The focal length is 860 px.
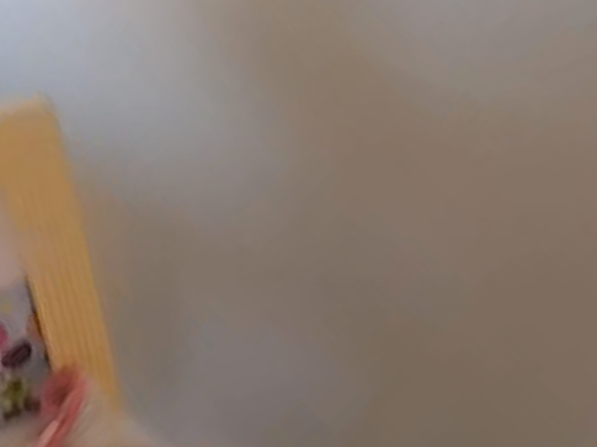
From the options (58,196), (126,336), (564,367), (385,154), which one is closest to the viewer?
(58,196)

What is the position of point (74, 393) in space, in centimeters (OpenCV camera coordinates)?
(-7.0, 5.3, 25.9)

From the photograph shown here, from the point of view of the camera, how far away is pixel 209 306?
860 mm

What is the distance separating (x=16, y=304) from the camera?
0.867 feet

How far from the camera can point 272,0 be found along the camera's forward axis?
36.51 inches

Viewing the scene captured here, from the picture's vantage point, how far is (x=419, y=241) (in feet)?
2.48

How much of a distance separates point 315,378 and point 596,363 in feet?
0.85

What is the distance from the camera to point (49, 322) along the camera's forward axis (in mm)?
270

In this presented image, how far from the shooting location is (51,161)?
0.26m

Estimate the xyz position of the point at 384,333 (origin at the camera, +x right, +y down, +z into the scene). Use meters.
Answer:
(0.072, 0.094, 0.744)

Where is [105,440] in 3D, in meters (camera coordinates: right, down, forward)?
(-0.061, 0.069, 0.263)

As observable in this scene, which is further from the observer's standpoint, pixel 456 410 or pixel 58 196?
pixel 456 410

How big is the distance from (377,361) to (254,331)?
143 mm

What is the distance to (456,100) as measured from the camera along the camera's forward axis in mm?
768

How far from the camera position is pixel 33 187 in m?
0.26

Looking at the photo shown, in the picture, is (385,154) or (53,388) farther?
(385,154)

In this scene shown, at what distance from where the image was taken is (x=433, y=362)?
0.70 metres

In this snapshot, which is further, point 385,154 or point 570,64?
point 385,154

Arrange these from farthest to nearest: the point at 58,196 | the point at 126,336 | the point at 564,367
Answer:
the point at 126,336 → the point at 564,367 → the point at 58,196

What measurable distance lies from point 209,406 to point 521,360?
12.16 inches

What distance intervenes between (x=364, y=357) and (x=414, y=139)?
19.8 cm

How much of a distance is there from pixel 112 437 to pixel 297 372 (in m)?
0.54

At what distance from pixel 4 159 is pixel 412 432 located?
529 millimetres
